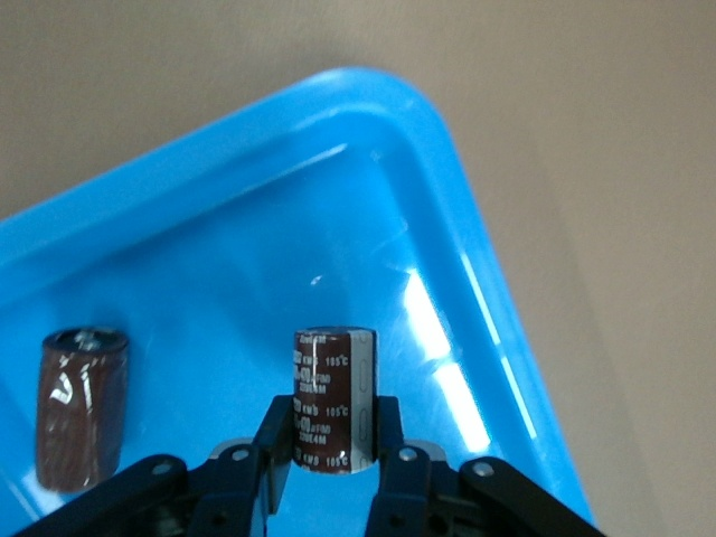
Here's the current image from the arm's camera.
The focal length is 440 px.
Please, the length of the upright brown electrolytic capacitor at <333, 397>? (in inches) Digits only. 1.9
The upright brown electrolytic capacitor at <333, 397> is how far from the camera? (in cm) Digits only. 14.2
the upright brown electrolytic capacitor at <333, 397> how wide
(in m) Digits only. 0.028
